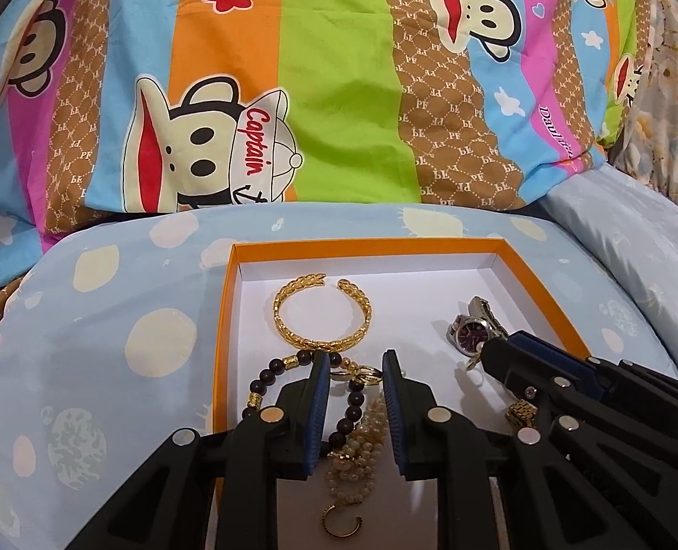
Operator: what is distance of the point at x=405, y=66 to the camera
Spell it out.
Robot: Twelve inches
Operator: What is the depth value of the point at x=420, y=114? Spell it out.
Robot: Thirteen inches
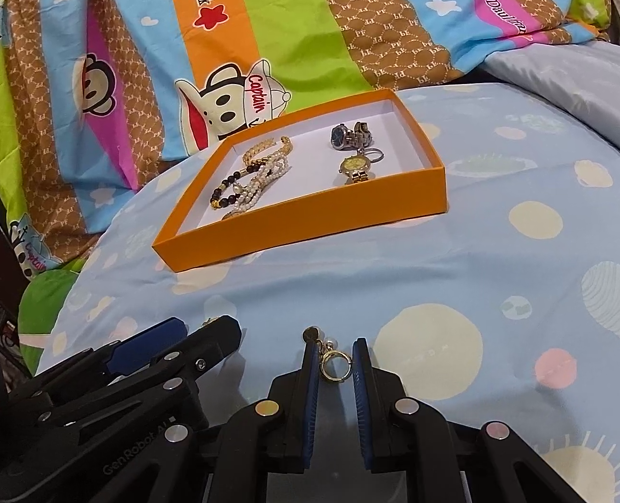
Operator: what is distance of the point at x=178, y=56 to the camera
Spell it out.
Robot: Seventeen inches
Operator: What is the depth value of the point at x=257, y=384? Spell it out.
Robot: Five inches
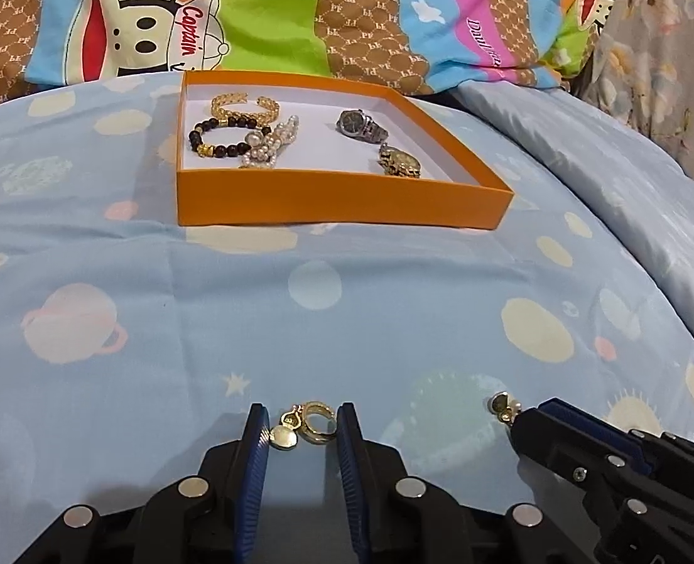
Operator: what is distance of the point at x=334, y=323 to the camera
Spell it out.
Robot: Six inches
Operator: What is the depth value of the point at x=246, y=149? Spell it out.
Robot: Ten inches
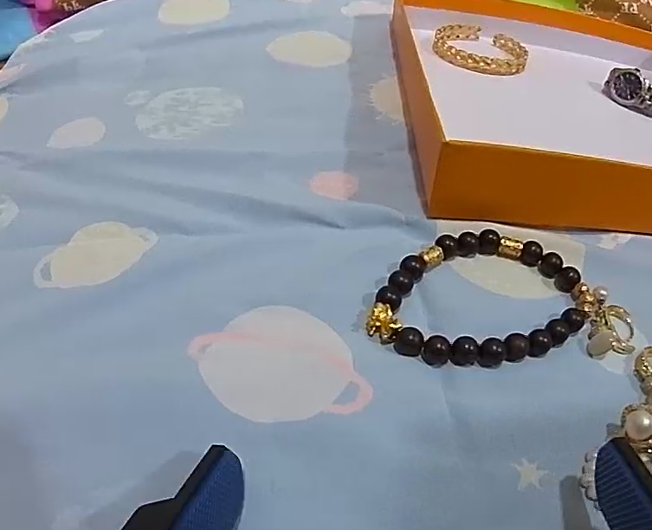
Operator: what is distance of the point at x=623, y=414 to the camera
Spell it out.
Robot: Five inches
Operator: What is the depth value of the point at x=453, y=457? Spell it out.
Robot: Five inches
